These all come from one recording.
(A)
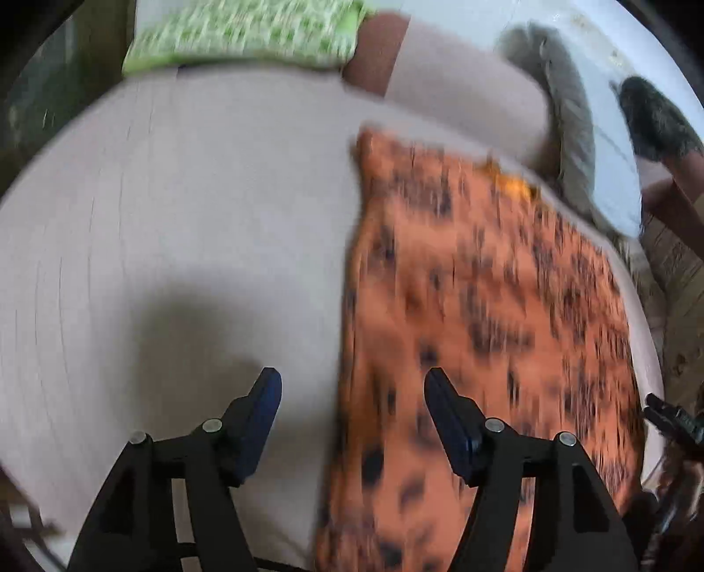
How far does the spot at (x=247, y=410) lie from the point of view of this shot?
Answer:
8.4 cm
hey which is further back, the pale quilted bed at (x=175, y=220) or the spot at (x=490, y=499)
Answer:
the pale quilted bed at (x=175, y=220)
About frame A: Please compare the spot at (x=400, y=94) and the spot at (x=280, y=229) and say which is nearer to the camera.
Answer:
the spot at (x=280, y=229)
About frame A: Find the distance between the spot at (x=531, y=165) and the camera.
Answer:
45.4 cm
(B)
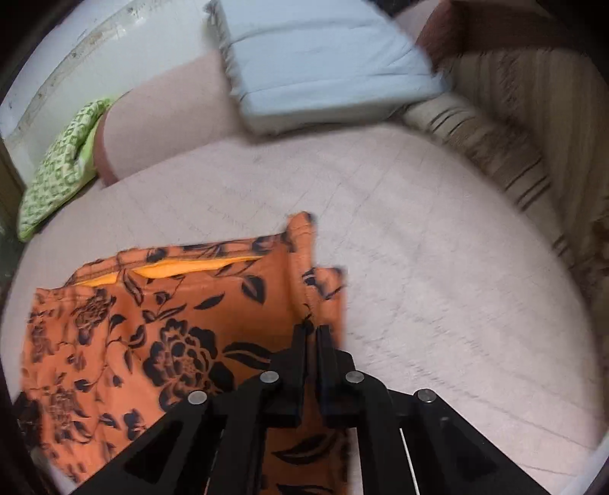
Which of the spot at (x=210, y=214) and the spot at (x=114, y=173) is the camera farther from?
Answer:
the spot at (x=114, y=173)
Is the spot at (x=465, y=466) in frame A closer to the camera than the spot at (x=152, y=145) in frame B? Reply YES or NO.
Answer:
YES
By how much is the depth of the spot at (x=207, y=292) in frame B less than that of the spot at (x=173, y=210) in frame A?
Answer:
3.2 cm
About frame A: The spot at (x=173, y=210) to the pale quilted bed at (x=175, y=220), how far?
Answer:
1.3 cm
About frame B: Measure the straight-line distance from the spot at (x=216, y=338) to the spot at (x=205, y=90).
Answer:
46.1 cm
